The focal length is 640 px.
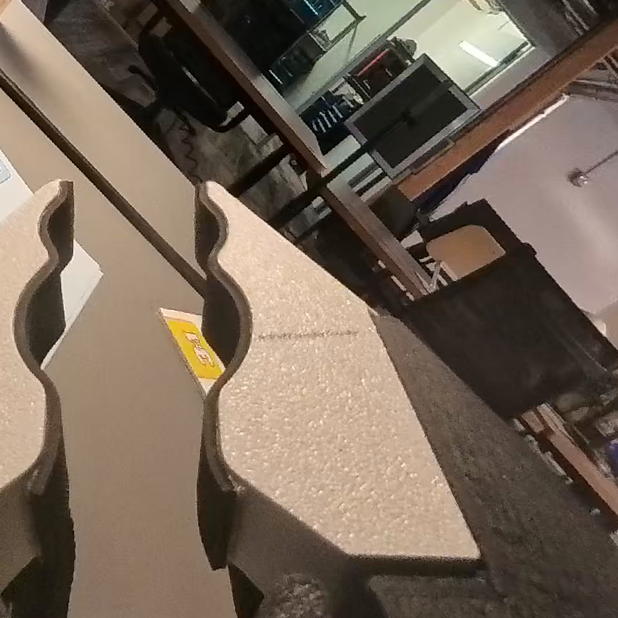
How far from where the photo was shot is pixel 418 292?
2302mm

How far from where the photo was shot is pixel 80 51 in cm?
321.9

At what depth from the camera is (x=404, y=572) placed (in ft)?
0.230

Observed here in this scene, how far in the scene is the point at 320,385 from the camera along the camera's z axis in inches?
3.45

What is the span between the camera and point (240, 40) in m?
3.010

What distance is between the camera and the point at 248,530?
74 mm
